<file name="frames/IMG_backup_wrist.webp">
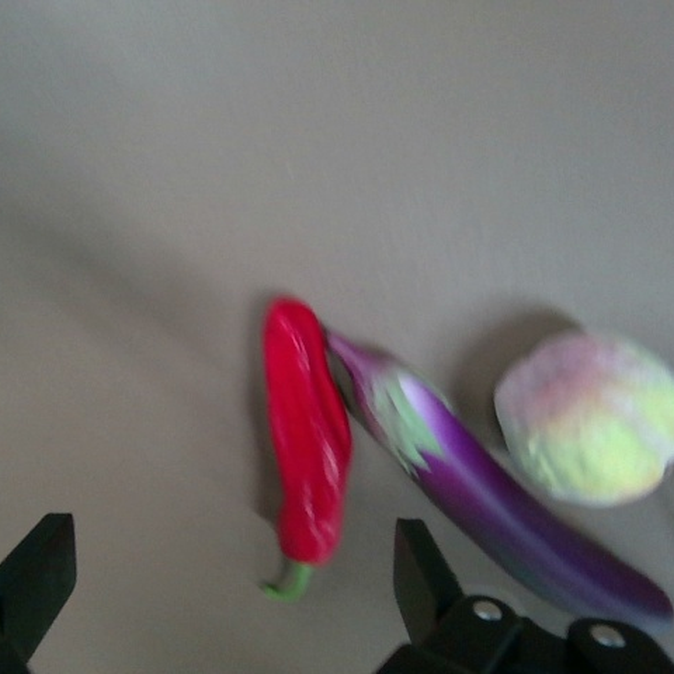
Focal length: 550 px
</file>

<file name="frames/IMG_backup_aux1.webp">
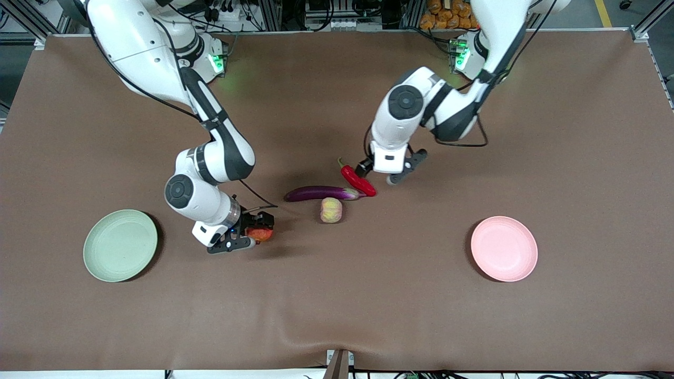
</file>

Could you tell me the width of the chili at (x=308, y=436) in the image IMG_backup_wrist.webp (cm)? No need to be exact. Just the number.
4
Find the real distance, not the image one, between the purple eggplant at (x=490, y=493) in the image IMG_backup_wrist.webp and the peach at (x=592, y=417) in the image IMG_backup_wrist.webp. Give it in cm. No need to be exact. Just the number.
6
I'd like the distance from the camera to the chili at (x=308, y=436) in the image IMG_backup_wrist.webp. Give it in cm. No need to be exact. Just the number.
26
